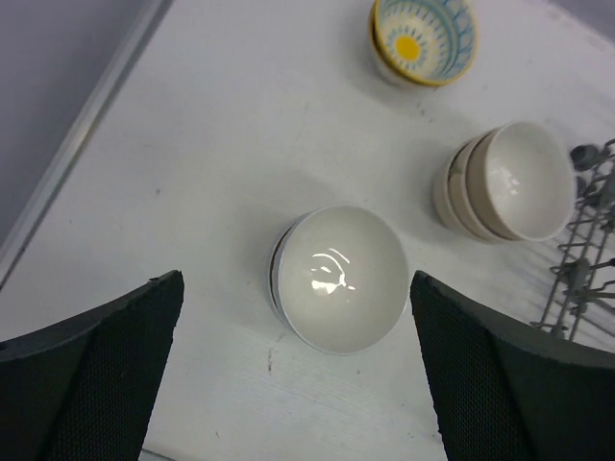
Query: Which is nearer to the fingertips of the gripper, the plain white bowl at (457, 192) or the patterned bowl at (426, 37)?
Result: the plain white bowl
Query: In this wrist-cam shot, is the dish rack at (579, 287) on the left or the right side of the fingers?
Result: right
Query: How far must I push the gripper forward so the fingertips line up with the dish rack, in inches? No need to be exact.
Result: 5 inches
